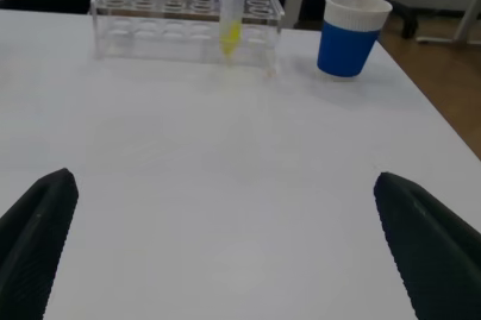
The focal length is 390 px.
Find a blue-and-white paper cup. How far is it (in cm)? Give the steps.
Position in the image: (357, 12)
Endpoints: (323, 31), (377, 39)
Size in pixels = √((377 - 323)² + (39 - 31)²) = 55 px
True size ≈ 6.4 cm
Distance from the camera = focal length × true size / size in pixels = 390 × 6.4 / 55 = 45.4 cm
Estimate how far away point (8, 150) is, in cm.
36.0
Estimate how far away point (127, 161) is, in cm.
35.9
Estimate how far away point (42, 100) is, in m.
0.429
